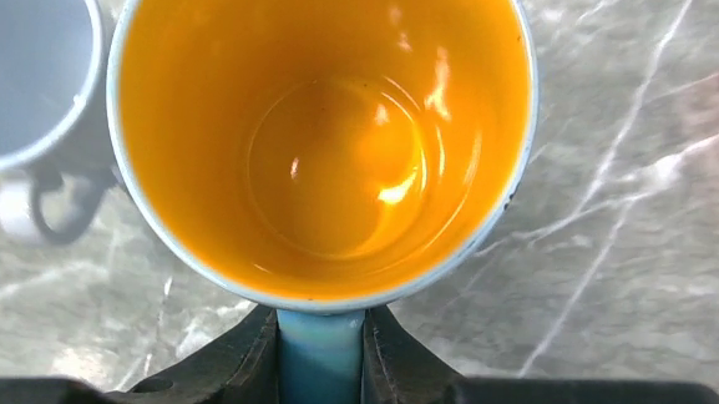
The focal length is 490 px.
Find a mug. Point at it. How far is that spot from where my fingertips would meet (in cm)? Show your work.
Where the fingertips would meet: at (324, 297), depth ≈ 14.9 cm
Mug: at (323, 102), depth ≈ 14.7 cm
Ahead = object depth - fingertip depth = 14.7 - 14.9 = -0.2 cm
Right of the fingertips ≈ 0.0 cm
Down from the fingertips ≈ -5.9 cm
Straight-line distance = √(ahead² + right² + down²) = √((-0.2)² + 0.0² + (-5.9)²) = 5.9 cm
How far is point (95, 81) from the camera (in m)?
0.166
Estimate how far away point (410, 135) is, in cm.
14.4
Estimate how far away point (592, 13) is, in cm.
25.0
